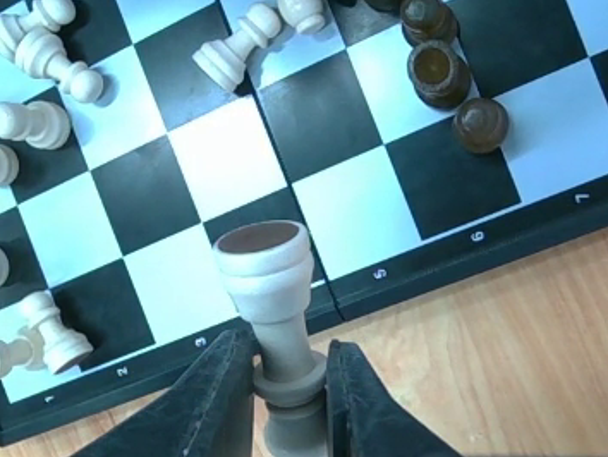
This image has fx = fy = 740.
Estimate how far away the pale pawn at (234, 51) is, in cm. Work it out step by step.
Actual size ~ 2.7 cm
Endpoints: (209, 77), (273, 12)
Apparent size = sqrt((273 - 209)**2 + (77 - 12)**2) = 91 px
Depth = focal length * actual size / apparent size = 740 * 2.7 / 91 = 22.0 cm
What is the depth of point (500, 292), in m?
0.236
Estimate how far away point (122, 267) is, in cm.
25.1
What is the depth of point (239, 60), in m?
0.224
